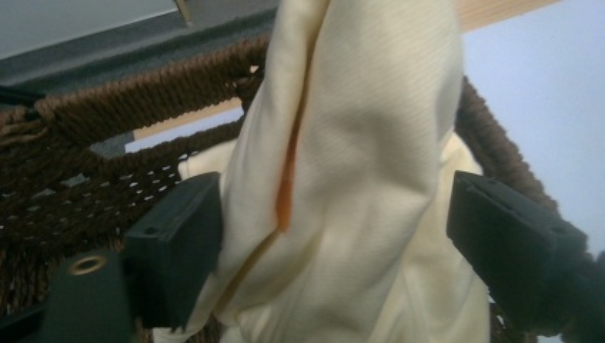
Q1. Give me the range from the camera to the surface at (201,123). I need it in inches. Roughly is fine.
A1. That's 11 inches.

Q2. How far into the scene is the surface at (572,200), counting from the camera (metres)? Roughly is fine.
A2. Roughly 0.23 metres.

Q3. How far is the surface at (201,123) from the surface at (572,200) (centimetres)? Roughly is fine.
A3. Straight line: 30 centimetres.

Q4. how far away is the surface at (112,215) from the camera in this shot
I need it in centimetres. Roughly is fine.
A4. Looks like 21 centimetres.

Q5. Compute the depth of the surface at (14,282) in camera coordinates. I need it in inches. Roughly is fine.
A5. 7 inches.

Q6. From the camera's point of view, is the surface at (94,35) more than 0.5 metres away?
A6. yep

